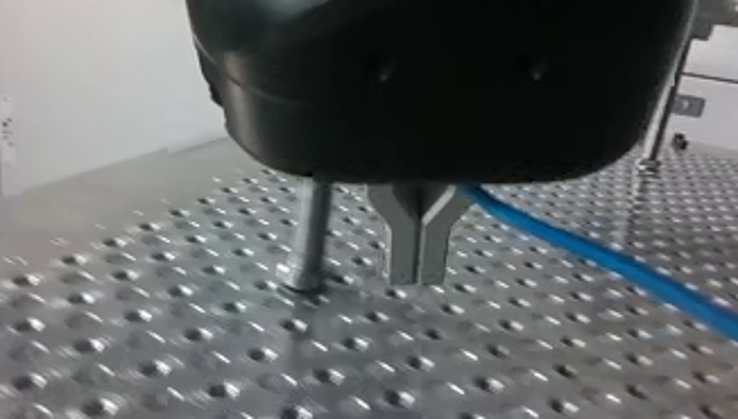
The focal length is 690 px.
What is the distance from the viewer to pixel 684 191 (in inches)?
17.18

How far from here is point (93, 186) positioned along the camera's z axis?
29.6 cm

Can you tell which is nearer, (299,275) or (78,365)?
(78,365)

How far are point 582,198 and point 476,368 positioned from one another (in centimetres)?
21.7

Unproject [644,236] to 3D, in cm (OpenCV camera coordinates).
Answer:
(13.4, 1.3, 33.6)

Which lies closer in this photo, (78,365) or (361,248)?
(78,365)

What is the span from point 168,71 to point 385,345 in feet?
3.960

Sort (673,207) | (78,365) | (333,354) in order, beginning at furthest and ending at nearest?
(673,207) → (333,354) → (78,365)

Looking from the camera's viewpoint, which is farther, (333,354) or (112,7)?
(112,7)

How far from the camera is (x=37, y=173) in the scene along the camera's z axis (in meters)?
1.485

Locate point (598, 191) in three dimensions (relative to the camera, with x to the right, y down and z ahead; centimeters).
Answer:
(13.5, -1.1, 40.7)

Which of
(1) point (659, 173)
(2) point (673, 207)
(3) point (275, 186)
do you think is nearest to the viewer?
(3) point (275, 186)

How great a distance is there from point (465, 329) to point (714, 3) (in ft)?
1.002

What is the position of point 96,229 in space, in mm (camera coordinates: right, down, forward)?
(-100, 8, 252)

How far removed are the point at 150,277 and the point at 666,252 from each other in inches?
9.01

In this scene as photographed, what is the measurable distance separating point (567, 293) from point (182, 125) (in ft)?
3.847

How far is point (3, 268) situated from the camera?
214 millimetres

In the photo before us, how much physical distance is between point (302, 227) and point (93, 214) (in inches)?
3.73

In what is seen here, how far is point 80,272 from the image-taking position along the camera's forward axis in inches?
8.59

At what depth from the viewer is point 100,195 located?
28.7 cm

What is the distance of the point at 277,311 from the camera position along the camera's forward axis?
212 mm

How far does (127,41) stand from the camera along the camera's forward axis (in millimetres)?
1318

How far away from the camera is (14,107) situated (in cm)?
145.8
